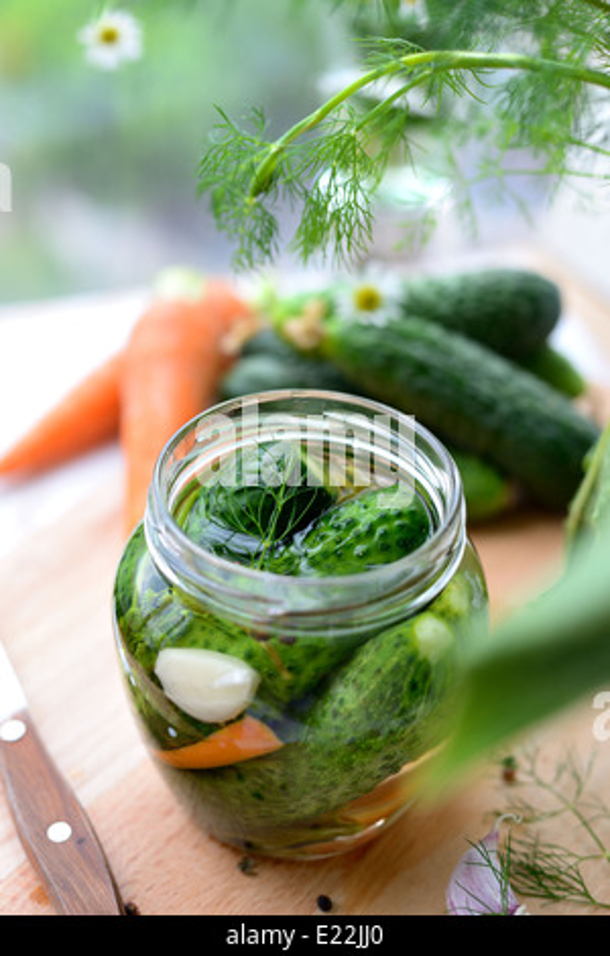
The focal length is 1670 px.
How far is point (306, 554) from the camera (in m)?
0.437
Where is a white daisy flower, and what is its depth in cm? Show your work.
Pixel: (371, 297)
Endpoints: (336, 302), (399, 291)
Size in the image = sqrt((399 - 336)**2 + (302 - 291)**2) = 64 px
Physical size ~ 2.4 cm
Depth = focal length * physical size / size in the image = 1670 * 2.4 / 64 = 62.6 cm
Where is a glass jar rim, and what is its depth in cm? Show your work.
Pixel: (299, 588)
Endpoints: (149, 540), (462, 531)
Size in the image = sqrt((462 - 149)**2 + (540 - 531)**2) = 313 px
Physical size ~ 7.7 cm
Depth = focal length * physical size / size in the image = 1670 * 7.7 / 313 = 41.1 cm
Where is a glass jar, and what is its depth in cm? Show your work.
Pixel: (297, 635)
Endpoints: (277, 855), (322, 395)
Size in the image = sqrt((322 - 277)**2 + (855 - 395)**2) = 462 px
Physical size ~ 11.8 cm
Depth = focal length * physical size / size in the image = 1670 * 11.8 / 462 = 42.7 cm
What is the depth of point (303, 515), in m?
0.451
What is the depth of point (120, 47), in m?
0.639
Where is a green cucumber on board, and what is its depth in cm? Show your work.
Pixel: (468, 399)
Endpoints: (322, 320), (582, 464)
Size in the image = sqrt((582 - 322)**2 + (464 - 320)**2) = 297 px
Physical size ~ 10.5 cm
Depth = focal length * physical size / size in the image = 1670 * 10.5 / 297 = 59.0 cm
